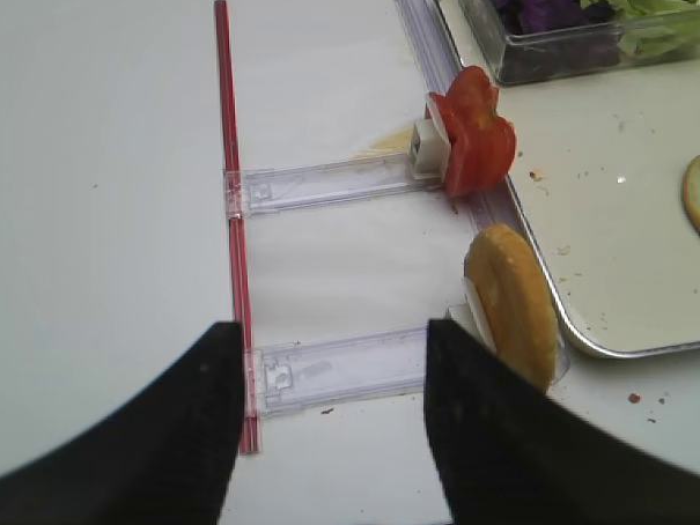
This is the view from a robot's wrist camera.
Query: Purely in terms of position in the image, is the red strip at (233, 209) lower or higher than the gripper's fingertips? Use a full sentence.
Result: The red strip at (233, 209) is higher in the image.
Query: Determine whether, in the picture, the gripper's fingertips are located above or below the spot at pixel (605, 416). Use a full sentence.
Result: The gripper's fingertips appear above the spot at pixel (605, 416) in the picture.
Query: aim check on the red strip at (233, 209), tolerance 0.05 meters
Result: no
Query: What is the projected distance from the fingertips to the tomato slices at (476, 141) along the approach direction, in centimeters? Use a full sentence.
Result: Measured along the approach axis, the fingertips are short of the tomato slices at (476, 141) by 25.0 centimeters.
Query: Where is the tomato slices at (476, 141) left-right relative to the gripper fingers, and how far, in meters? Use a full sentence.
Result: I need to move sideways to line up with the tomato slices at (476, 141), and the move is 0.093 meters to the right.
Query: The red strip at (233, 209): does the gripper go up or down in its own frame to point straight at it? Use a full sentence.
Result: For pointing at the red strip at (233, 209), the required vertical shift in the gripper frame is down.
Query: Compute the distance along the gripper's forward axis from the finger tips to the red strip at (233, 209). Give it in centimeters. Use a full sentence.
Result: The fingertips would come level with the red strip at (233, 209) after a forward move of 27.5 centimeters.
